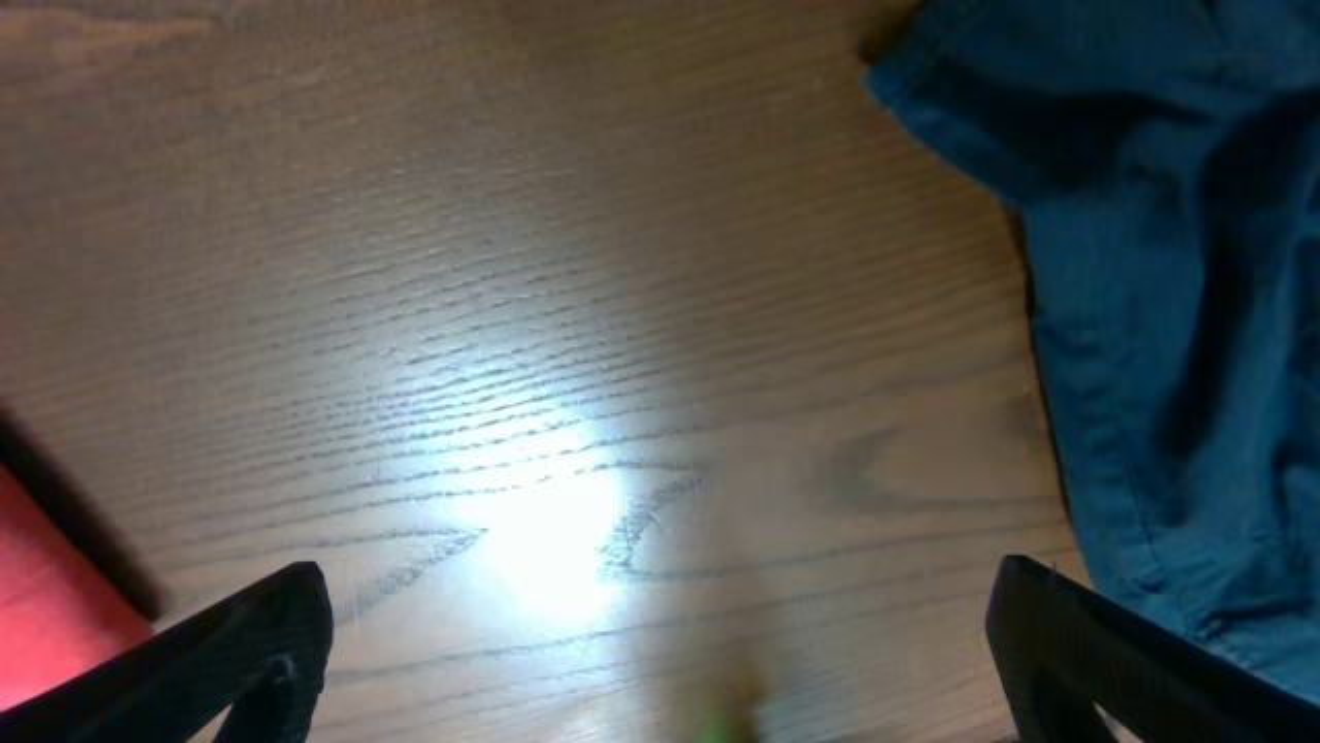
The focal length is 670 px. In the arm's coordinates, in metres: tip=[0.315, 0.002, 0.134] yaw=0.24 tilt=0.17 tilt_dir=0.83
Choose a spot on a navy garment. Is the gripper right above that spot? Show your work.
Navy garment: pixel (1125, 110)
Spot straight below the gripper: (596, 330)
Offset right in the image ≈ 0.171 m
Offset up in the image ≈ 0.072 m
Image right, in the arm's axes = (cos(yaw), sin(yaw)) = (cos(0.24), sin(0.24)) = (0.971, 0.238)
Image up, in the arm's axes = (-sin(yaw), cos(yaw)) = (-0.238, 0.971)
Move = offset right * image right + offset up * image up = 0.171 * (0.971, 0.238) + 0.072 * (-0.238, 0.971) = (0.149, 0.111) m
Goal = tip + move = (0.315, 0.002) + (0.149, 0.111) = (0.464, 0.113) m
Distance to move = sqrt(0.149^2 + 0.111^2) = 0.186 m
Lined up (within 0.02 m)? 0.186 >= 0.02, so no
